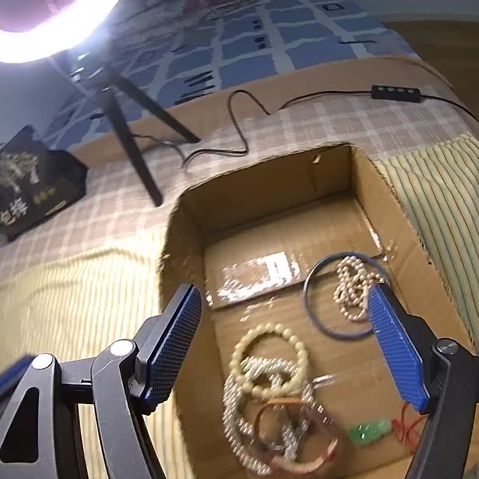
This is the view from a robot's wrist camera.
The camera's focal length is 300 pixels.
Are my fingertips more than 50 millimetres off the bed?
Yes
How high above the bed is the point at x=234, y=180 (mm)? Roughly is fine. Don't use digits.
Fifty-five millimetres
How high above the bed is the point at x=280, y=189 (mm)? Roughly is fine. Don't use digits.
Thirty millimetres
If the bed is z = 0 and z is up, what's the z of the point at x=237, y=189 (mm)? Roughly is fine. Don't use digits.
Forty-five millimetres
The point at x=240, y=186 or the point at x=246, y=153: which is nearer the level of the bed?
The point at x=246, y=153
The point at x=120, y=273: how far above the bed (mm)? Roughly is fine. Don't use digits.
Zero millimetres
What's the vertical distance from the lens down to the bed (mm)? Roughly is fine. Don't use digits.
Two hundred twenty-five millimetres
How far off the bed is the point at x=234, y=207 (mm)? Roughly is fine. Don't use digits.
Twenty-seven millimetres
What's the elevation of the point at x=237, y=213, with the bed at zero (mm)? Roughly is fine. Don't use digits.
Nineteen millimetres
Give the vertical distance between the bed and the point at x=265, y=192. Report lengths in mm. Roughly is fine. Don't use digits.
Thirty-two millimetres
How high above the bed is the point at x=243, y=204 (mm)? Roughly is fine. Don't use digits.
Twenty-six millimetres
